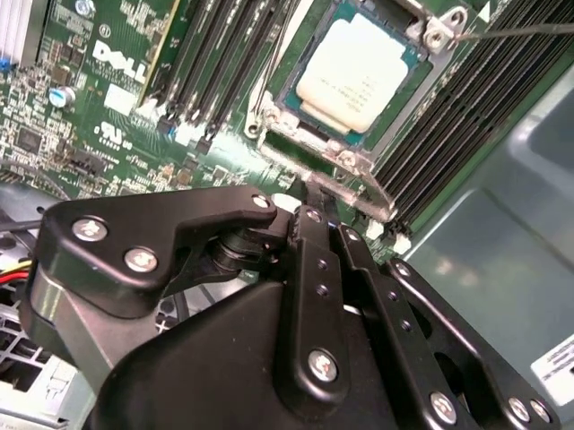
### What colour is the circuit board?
The circuit board is green.

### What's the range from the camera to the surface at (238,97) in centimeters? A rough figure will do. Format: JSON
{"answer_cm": 18}

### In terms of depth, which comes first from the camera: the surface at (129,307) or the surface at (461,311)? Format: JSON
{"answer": "surface at (129,307)"}

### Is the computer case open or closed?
The case is open, with the board inside exposed.

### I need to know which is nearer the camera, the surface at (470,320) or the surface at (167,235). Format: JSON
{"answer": "surface at (167,235)"}

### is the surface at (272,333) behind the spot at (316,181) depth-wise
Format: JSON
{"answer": false}

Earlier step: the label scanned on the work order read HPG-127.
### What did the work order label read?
HPG-127

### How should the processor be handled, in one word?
Gently

